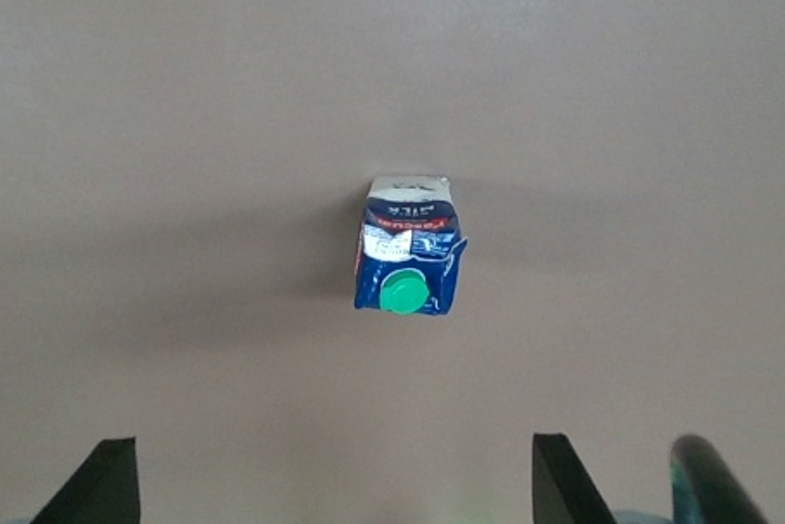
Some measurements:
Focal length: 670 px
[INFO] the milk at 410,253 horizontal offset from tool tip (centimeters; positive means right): 3.5
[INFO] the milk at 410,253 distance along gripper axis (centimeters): 29.6
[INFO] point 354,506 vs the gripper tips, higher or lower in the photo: lower
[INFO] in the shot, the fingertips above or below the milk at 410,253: below
